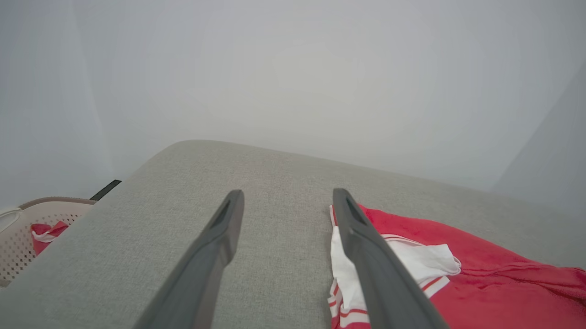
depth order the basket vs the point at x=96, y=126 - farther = point at x=96, y=126
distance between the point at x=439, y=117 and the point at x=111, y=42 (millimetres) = 957
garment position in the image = x=494, y=283
